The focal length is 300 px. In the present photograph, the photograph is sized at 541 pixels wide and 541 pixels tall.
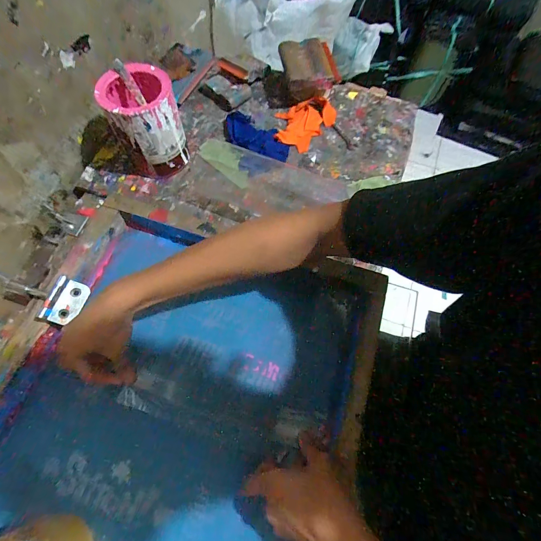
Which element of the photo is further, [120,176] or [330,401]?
[120,176]

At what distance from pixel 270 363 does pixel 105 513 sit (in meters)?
0.255

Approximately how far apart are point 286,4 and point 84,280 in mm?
819

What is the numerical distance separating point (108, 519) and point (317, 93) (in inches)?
30.25

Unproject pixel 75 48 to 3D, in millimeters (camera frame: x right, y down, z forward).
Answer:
(-310, -354, 480)

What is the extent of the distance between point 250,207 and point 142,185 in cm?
20.5

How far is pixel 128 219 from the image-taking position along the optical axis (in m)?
0.491

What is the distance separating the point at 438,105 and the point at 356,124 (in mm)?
1210

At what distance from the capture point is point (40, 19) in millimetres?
417

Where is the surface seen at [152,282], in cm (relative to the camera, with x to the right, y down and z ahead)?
(-13.5, 1.3, 34.6)

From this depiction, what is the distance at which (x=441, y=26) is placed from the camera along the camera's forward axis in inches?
55.82

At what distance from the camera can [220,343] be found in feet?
1.429

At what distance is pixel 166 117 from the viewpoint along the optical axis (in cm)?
46.3

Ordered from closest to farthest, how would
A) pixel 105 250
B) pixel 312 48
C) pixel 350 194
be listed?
pixel 105 250
pixel 350 194
pixel 312 48

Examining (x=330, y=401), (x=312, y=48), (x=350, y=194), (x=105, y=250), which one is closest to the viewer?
(x=330, y=401)

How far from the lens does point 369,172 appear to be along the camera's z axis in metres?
0.571

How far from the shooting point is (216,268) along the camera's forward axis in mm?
349

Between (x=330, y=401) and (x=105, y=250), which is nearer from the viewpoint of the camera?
(x=330, y=401)

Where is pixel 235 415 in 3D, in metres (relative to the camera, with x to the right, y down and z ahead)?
(-0.046, 0.190, 0.395)

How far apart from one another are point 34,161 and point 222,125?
32.7 cm

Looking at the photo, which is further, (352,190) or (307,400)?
(352,190)

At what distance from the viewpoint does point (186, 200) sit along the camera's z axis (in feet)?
1.758

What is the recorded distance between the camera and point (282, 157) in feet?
1.841
